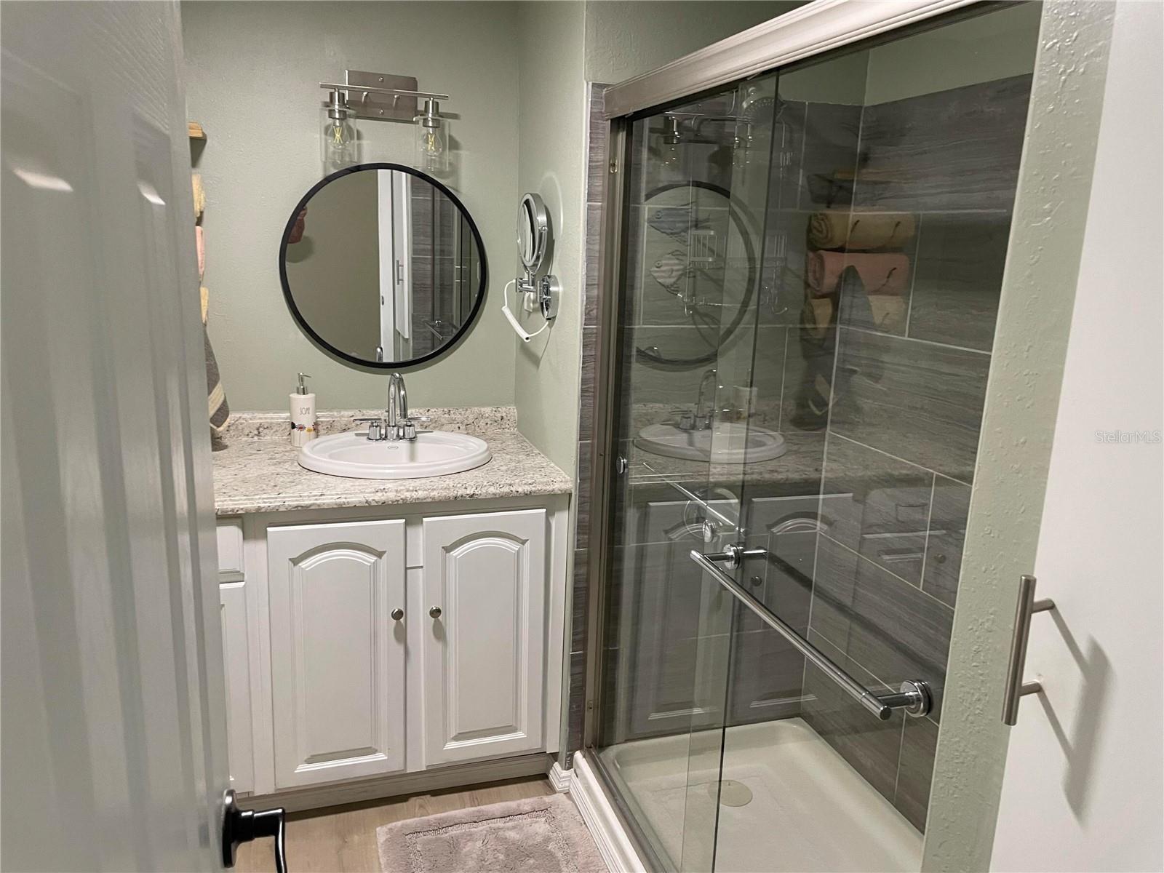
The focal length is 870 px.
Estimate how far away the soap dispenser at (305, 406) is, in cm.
259.1
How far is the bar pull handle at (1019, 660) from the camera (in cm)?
75.3
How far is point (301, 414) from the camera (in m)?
2.553
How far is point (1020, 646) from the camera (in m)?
0.747
